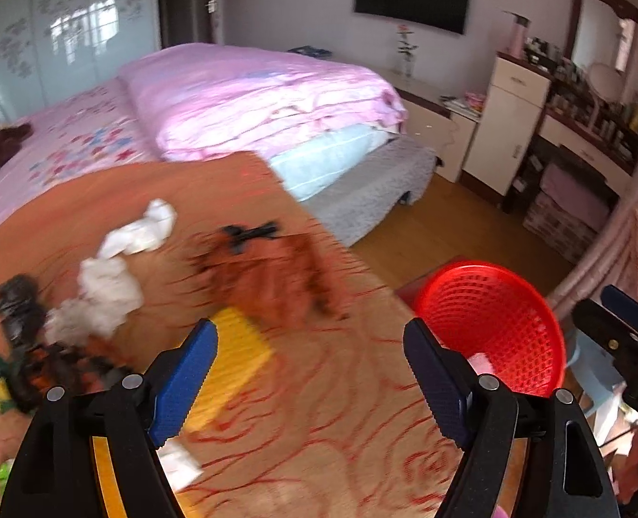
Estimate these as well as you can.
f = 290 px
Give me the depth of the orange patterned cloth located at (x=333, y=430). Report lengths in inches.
Its depth is about 6.3 in.
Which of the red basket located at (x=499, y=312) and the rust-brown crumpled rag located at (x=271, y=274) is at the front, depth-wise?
The rust-brown crumpled rag is the nearer one.
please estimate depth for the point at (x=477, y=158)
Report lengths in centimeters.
The camera is 132.6 cm from the point at (x=477, y=158).
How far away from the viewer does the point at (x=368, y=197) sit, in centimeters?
The depth is 95.5 cm.
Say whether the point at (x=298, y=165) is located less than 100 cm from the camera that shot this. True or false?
true
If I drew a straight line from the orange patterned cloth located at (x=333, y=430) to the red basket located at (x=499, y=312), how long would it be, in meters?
Just about 0.306 m.
